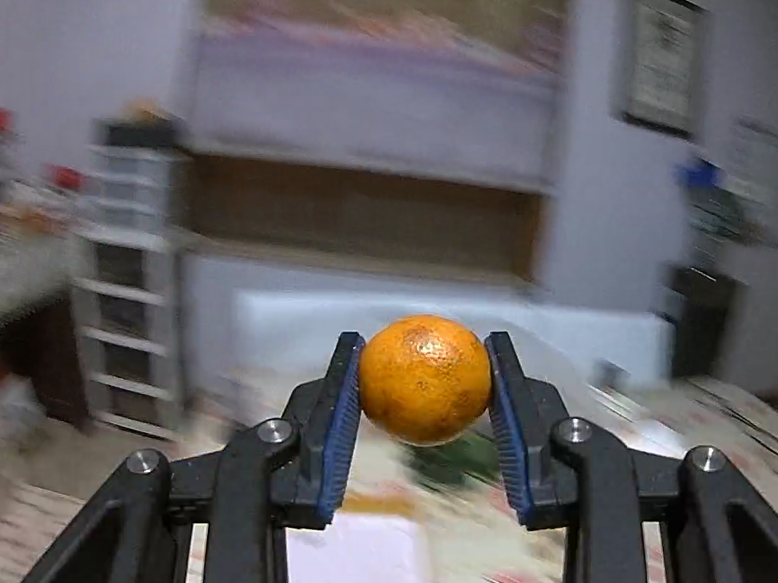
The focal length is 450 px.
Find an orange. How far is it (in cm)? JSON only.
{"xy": [422, 370], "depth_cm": 9.7}
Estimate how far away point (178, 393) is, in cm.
151.6
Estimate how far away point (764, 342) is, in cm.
210.0
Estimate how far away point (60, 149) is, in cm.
151.1
